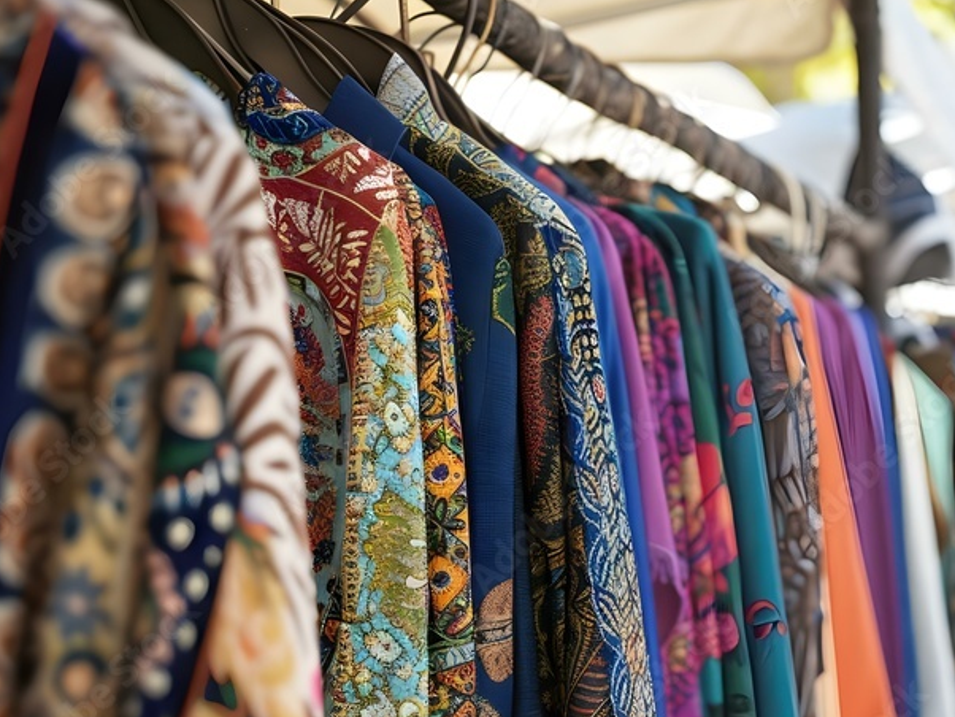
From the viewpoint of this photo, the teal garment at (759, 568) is 255 cm away.
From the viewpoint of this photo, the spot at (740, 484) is 257 cm away.
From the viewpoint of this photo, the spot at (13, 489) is 159 cm away.
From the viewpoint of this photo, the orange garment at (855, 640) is 285 cm away.
